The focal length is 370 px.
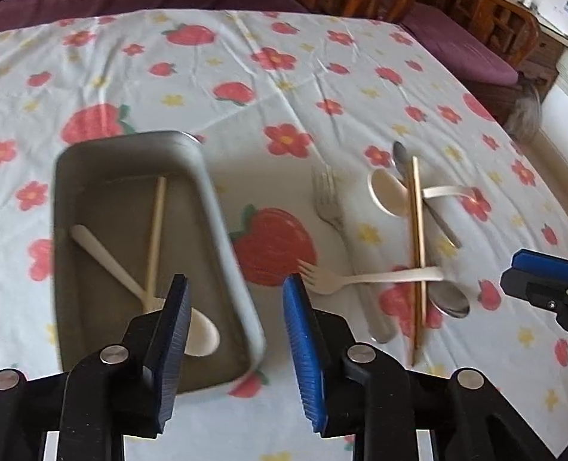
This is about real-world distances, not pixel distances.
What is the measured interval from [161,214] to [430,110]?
0.430 meters

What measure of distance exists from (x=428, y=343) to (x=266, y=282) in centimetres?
15.2

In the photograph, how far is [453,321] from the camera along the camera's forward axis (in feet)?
1.022

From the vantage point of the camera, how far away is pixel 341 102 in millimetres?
465

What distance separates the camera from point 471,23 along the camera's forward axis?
1208mm

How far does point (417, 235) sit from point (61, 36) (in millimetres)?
566

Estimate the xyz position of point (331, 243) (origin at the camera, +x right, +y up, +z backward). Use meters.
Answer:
(0.043, -0.012, -0.330)

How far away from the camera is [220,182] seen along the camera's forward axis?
341mm

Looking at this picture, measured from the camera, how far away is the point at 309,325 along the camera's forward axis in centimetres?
9.6

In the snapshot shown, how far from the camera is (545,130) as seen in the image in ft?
5.008

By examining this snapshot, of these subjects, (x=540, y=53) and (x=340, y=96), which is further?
(x=540, y=53)

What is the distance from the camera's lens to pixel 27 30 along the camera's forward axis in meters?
0.432

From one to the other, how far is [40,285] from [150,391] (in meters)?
0.231

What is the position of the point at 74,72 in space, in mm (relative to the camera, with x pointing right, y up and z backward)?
(-271, 204, -391)

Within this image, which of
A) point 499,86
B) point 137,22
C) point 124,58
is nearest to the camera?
point 124,58

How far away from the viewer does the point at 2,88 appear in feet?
1.136

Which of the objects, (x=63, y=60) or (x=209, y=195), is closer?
(x=209, y=195)
